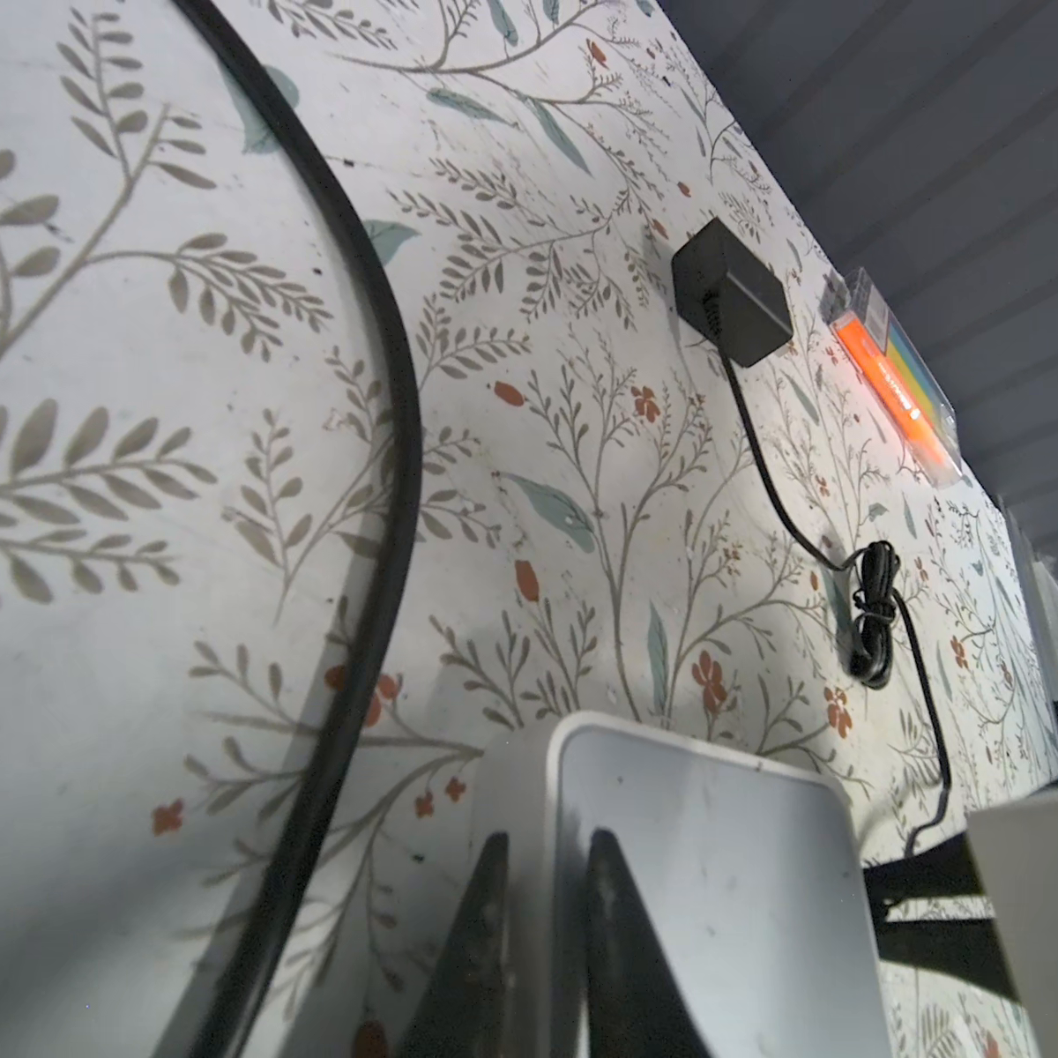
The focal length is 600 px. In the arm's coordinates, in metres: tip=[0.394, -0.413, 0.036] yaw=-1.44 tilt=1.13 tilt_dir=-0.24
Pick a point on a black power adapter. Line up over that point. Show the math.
Black power adapter: pixel (728, 294)
Where the gripper would land: (544, 872)
Gap right in the picture ≈ 0.092 m
Gap up in the picture ≈ 0.195 m
Picture right, in the arm's axes = (cos(yaw), sin(yaw)) = (cos(-1.44), sin(-1.44)) = (0.130, -0.991)
Picture up, in the arm's axes = (-sin(yaw), cos(yaw)) = (0.991, 0.130)
Move = gap right × picture right + gap up × picture up = 0.092 × (0.130, -0.991) + 0.195 × (0.991, 0.130) = (0.205, -0.066) m
Target = tip + move = (0.394, -0.413) + (0.205, -0.066) = (0.599, -0.479) m
Length of the move = √(0.205² + (-0.066)²) = 0.215 m
Lined up to begin with (within 0.02 m)? 0.215 ≥ 0.02, so no
